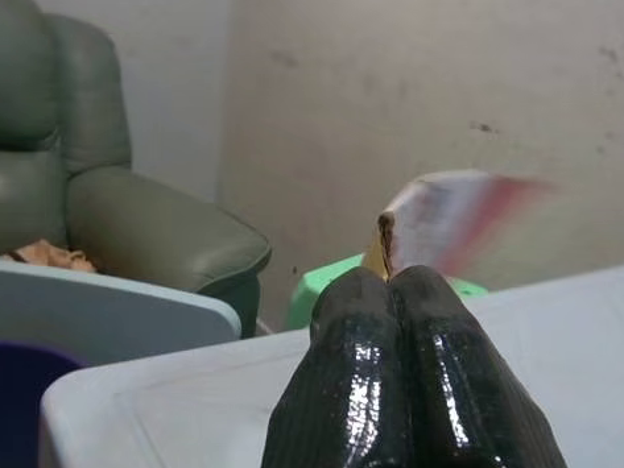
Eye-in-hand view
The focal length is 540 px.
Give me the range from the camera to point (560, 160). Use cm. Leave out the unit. 83.6
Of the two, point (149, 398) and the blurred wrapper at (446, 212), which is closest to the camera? blurred wrapper at (446, 212)
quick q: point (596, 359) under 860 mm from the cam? yes
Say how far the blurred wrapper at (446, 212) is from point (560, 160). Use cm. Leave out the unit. 80.3
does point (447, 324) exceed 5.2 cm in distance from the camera yes
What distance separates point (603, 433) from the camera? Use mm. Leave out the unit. 312
